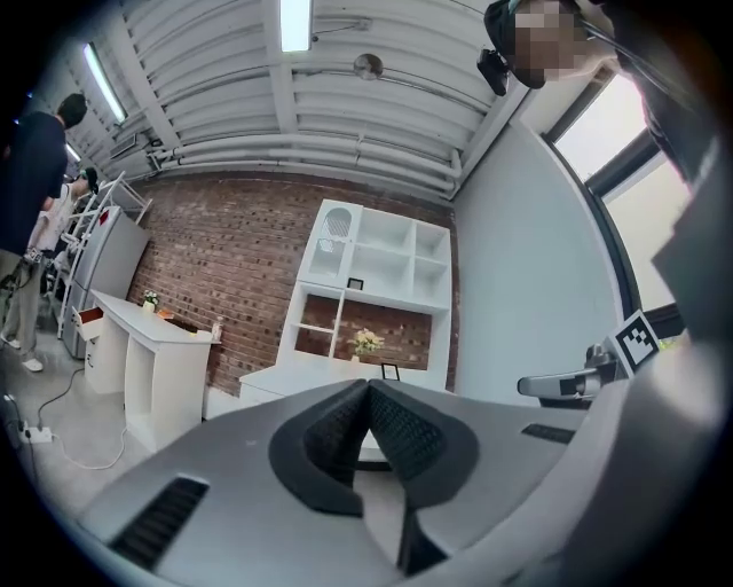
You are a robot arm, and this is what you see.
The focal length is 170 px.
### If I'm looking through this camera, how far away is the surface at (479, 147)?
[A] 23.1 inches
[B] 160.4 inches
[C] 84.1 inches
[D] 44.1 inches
D

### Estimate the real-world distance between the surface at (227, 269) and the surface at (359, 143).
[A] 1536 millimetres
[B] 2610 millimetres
A

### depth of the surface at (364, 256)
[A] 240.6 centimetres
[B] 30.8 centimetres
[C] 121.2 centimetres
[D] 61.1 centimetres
C

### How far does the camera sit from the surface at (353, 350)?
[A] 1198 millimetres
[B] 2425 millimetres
A

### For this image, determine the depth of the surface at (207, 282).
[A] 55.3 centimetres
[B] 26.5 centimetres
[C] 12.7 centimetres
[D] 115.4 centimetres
D

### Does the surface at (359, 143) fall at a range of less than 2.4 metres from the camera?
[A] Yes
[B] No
A

